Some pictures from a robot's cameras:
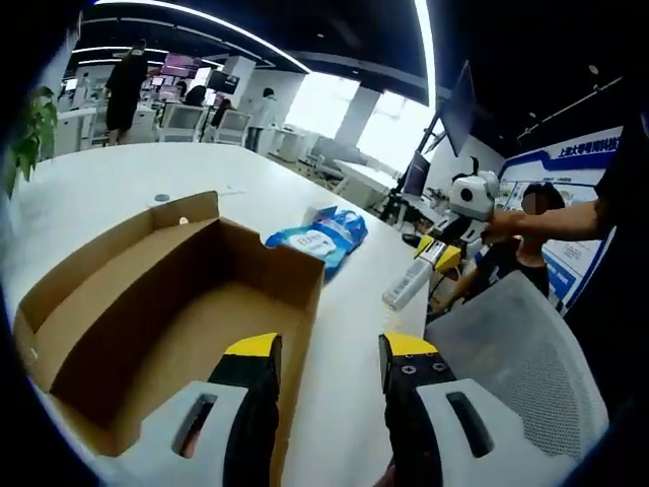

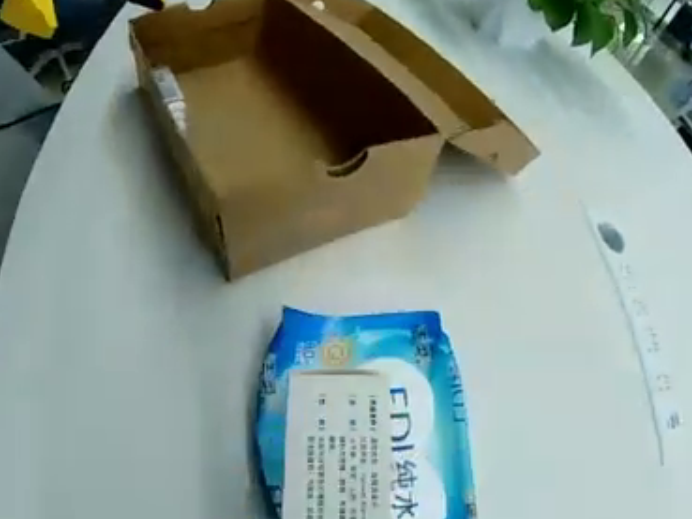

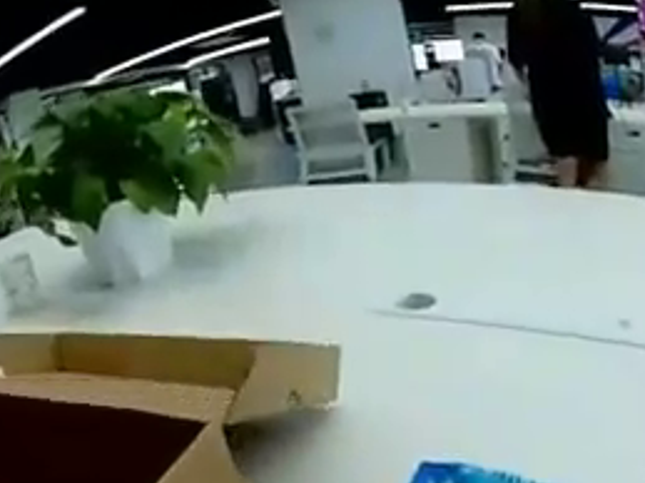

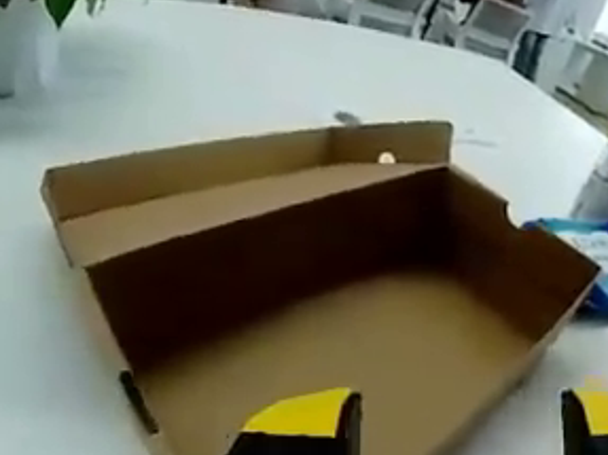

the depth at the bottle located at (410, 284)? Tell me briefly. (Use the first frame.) 0.265 m or so.
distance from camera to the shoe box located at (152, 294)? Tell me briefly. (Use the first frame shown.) The depth is 0.144 m.
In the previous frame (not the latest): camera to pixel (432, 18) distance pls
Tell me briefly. It's roughly 5.966 m from the lens.
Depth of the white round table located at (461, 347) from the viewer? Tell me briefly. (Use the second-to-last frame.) 0.434 m, roughly.
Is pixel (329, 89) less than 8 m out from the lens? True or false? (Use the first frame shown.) True.
